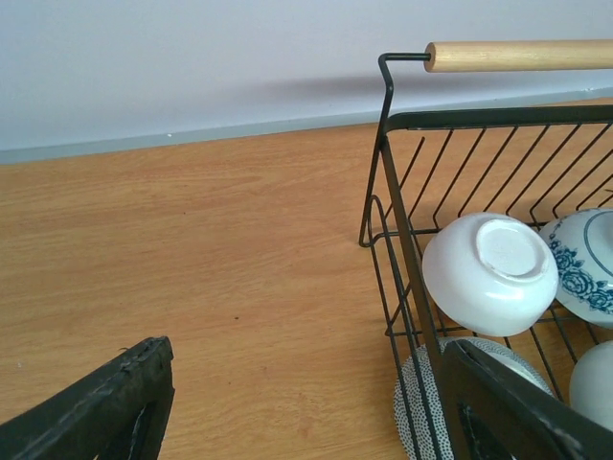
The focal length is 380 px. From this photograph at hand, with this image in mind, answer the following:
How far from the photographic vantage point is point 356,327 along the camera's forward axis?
33.8 centimetres

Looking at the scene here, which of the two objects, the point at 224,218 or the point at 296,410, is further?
the point at 224,218

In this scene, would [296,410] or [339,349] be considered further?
[339,349]

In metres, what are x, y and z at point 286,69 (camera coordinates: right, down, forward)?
(-0.020, -0.185, 0.438)

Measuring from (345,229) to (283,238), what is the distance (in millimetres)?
65

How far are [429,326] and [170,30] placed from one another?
367 millimetres

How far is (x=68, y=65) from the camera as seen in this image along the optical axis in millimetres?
385

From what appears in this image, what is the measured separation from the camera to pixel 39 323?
1.070ft

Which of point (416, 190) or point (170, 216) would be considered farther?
point (416, 190)

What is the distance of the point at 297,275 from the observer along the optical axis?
1.191ft

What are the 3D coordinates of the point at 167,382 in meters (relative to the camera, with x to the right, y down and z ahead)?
(-0.033, 0.038, 0.091)

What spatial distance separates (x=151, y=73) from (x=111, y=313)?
25.9 centimetres

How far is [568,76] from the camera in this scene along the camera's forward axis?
531 millimetres

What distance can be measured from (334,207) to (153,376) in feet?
1.105

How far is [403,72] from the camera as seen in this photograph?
18.64 inches

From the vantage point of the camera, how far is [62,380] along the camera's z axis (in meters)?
0.302

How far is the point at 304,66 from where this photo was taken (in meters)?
0.439
